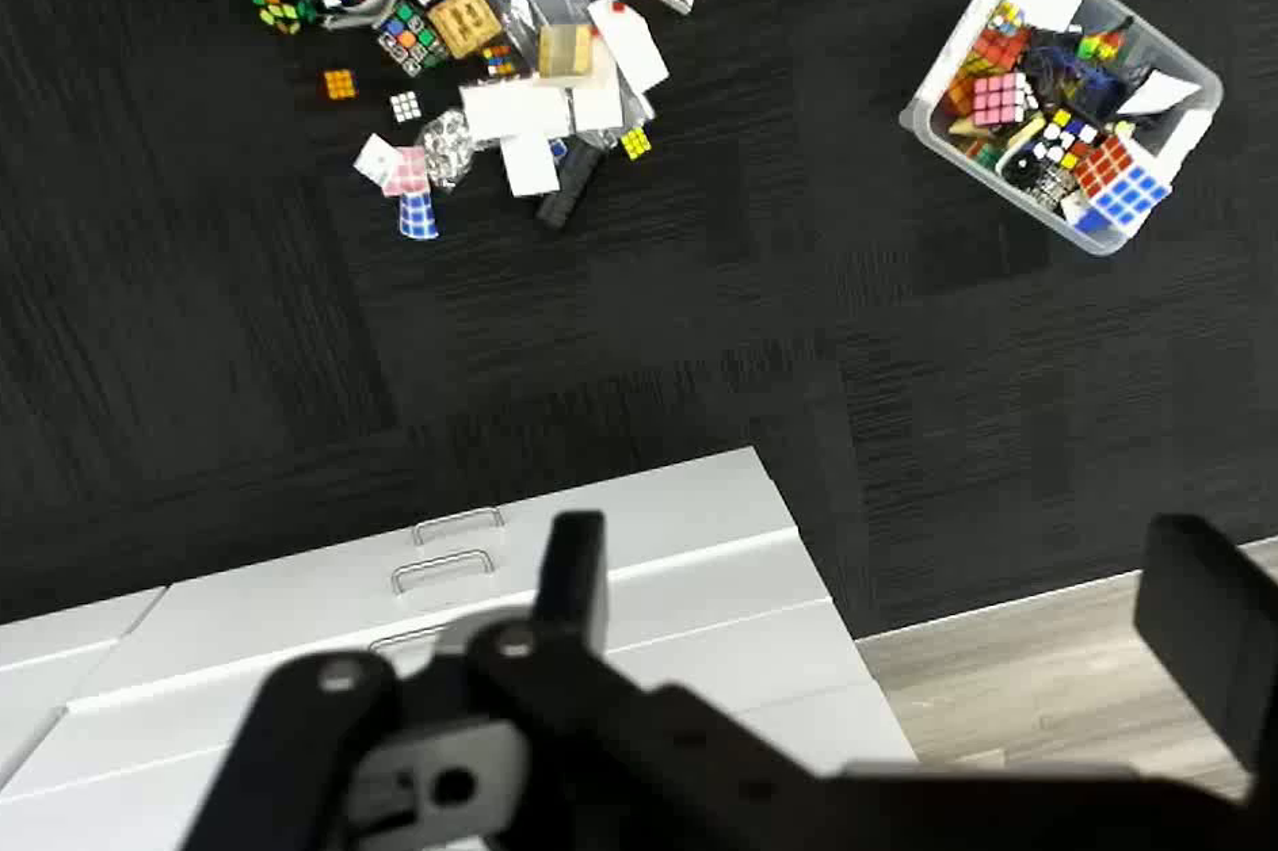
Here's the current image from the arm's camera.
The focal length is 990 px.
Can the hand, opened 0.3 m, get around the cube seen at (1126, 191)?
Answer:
Yes.
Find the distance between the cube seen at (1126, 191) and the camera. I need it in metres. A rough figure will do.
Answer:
Somewhere near 1.30 m.
